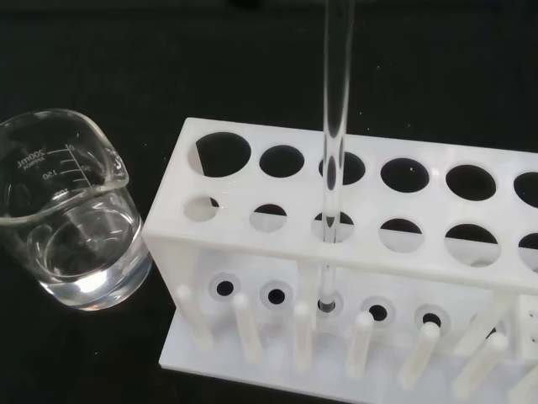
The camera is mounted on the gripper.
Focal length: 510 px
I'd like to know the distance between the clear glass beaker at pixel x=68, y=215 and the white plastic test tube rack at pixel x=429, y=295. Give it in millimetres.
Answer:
Roughly 195 millimetres.
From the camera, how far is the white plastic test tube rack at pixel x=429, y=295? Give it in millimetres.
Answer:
Depth: 287 millimetres.
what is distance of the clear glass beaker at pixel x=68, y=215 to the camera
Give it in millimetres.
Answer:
Somewhere near 247 millimetres.
